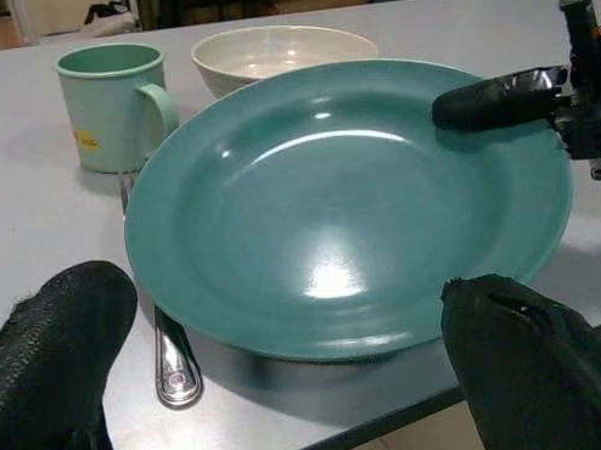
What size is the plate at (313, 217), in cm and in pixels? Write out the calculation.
Real span: about 21.8 cm
Edges: (129, 254), (568, 166)
Span in the image = sqrt((568 - 129)^2 + (254 - 166)^2) = 448 px
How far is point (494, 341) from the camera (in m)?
0.082
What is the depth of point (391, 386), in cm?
22.6
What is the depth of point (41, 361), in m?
0.067
